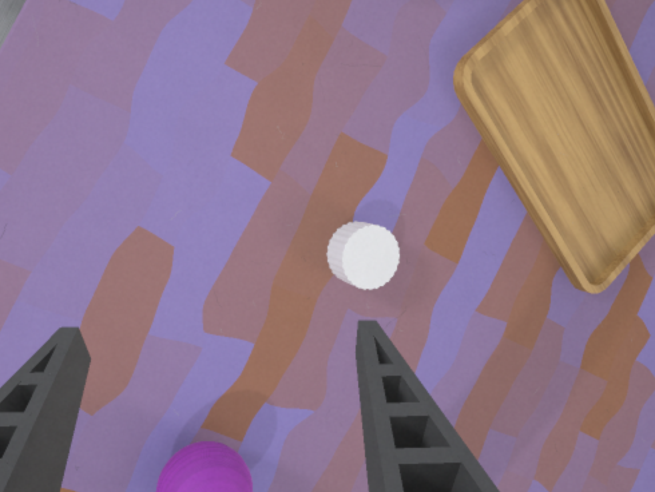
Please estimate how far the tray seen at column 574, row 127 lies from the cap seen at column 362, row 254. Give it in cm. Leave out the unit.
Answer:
25
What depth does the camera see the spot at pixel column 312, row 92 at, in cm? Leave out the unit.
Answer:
43
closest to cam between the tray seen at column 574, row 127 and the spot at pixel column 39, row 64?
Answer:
spot at pixel column 39, row 64
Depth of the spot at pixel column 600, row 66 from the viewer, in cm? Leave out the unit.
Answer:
54
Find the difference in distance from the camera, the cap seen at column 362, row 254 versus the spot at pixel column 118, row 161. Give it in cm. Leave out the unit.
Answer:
6
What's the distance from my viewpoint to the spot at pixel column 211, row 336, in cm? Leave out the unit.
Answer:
42
